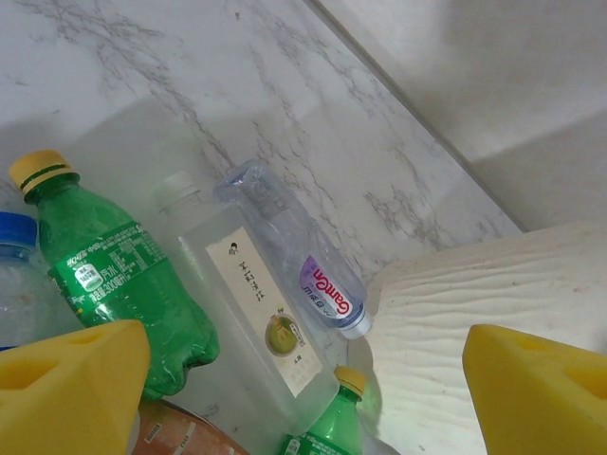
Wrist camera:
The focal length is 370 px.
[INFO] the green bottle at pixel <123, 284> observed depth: 20.3 centimetres
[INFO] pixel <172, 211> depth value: 24.8 centimetres
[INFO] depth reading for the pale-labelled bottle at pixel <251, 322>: 25.0 centimetres
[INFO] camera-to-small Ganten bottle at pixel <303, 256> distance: 29.8 centimetres
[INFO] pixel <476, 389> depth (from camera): 8.9 centimetres
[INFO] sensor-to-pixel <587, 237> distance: 25.1 centimetres
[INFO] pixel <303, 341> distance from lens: 27.3 centimetres
